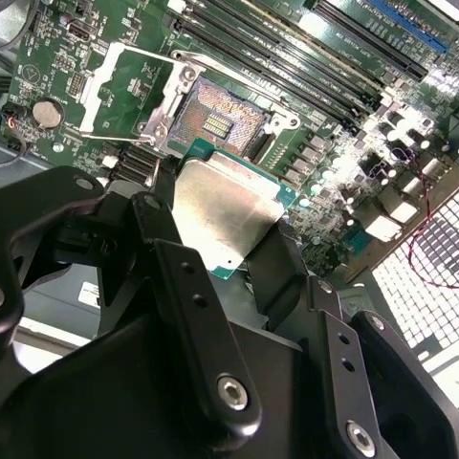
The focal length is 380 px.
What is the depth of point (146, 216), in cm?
10.7
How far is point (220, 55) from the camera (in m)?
0.247
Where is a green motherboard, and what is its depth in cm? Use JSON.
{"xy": [314, 90], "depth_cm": 25.8}
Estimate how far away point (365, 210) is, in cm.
30.3
